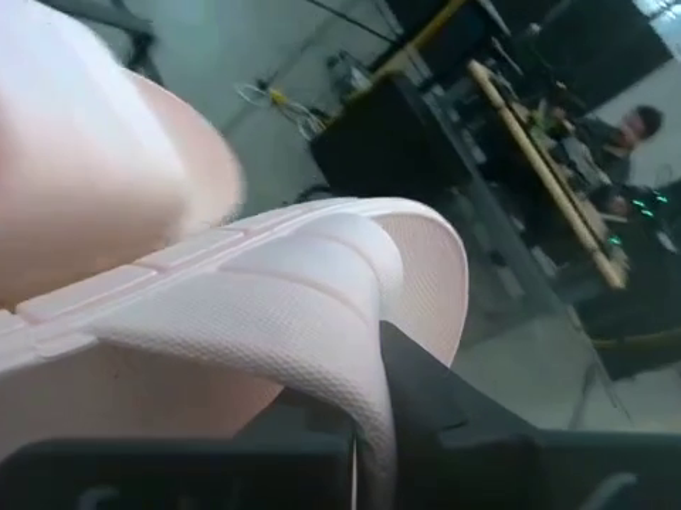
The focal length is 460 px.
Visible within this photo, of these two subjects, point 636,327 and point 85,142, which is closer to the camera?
point 85,142

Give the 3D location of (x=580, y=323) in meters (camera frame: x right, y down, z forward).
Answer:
(2.078, 0.596, 4.078)

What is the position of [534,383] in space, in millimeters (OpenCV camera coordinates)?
(1170, 779, 2843)

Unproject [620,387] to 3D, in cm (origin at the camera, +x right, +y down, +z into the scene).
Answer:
(227.4, 107.9, 382.7)

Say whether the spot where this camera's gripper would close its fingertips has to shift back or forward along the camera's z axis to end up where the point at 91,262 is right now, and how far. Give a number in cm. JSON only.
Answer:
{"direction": "forward", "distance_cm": 3.1}

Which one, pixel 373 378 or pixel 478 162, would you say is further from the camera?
pixel 478 162

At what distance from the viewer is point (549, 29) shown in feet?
11.882

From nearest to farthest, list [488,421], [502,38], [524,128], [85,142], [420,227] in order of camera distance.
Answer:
[488,421] → [85,142] → [420,227] → [524,128] → [502,38]

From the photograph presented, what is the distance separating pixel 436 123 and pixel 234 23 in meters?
1.208

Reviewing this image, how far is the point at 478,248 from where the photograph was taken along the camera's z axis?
2.678 metres

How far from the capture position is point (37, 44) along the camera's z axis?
14.0cm

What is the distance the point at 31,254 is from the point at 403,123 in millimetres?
2087

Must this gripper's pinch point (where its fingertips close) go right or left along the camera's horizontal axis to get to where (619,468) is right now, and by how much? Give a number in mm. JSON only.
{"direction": "right", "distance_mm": 17}

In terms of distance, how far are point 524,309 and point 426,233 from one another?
2411mm

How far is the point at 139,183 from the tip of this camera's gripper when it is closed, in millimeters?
90

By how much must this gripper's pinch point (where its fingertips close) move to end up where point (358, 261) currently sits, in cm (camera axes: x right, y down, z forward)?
(-0.2, -1.7, 0.2)

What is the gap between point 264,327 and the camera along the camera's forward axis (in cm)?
7.9

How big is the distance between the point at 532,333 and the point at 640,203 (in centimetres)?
111.0

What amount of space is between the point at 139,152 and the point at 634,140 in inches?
127.76

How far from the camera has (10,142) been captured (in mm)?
116

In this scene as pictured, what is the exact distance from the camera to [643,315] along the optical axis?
386.3cm

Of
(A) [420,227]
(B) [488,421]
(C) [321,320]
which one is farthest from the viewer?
(A) [420,227]

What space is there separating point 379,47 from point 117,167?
364.2cm

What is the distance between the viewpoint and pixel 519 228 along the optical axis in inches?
92.05

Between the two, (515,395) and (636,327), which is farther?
(636,327)

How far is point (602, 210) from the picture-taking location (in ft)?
8.126

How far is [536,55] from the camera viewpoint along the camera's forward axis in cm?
260.0
